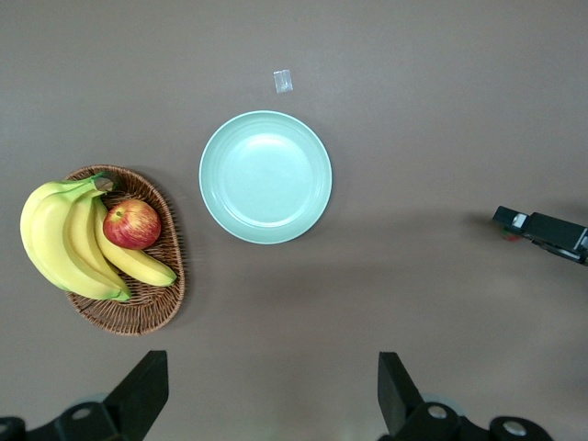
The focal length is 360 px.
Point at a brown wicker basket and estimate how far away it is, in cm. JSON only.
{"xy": [153, 305], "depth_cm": 59.4}
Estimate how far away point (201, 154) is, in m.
0.549
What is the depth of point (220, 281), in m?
0.590
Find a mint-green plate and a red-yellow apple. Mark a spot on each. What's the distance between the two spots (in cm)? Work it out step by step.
Mint-green plate: at (266, 178), depth ≈ 54.5 cm
Red-yellow apple: at (131, 224), depth ≈ 50.4 cm
Difference in the image plane ≈ 20.1 cm
Depth difference = 54.5 - 50.4 = 4.1 cm
Distance = √(difference in the image plane² + depth difference²) = √(20.1² + 4.1²) = 20.5 cm
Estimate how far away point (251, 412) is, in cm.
64.0
